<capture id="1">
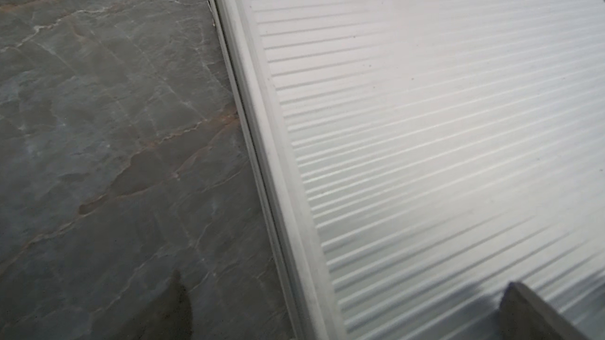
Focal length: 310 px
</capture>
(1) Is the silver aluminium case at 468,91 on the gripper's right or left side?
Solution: right
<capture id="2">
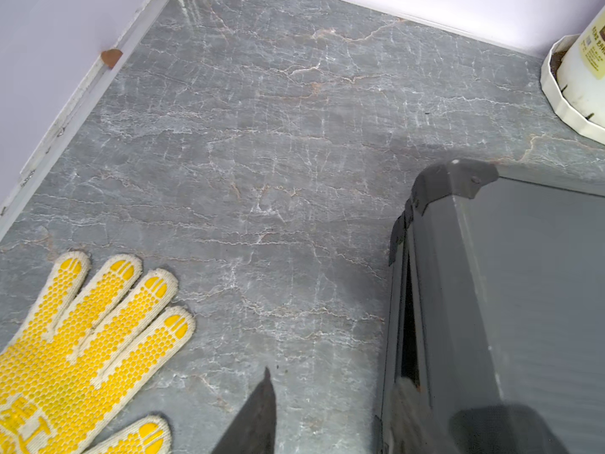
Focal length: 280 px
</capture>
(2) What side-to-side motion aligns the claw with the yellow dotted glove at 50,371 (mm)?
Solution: left by 212 millimetres
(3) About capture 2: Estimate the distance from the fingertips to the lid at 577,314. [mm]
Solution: about 140 millimetres
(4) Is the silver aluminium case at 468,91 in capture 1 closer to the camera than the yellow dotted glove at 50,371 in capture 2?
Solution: yep
